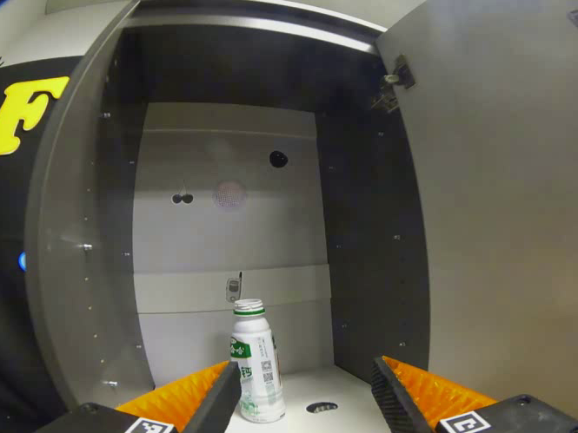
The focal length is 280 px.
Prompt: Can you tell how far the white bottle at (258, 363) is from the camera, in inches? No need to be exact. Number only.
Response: 12

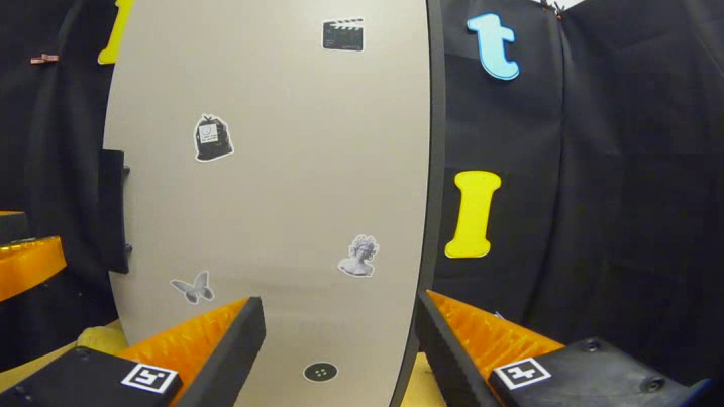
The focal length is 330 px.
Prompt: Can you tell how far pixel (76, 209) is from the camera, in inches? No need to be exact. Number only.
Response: 29

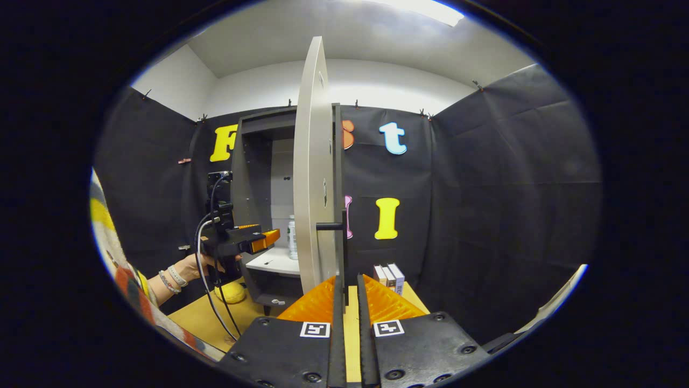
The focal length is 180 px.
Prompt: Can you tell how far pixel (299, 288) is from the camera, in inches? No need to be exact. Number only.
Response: 27

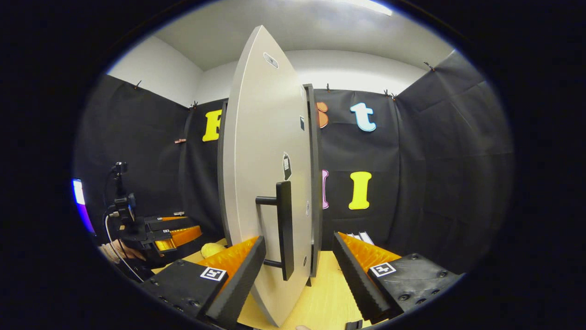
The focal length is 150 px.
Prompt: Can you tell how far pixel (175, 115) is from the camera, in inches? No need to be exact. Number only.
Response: 40

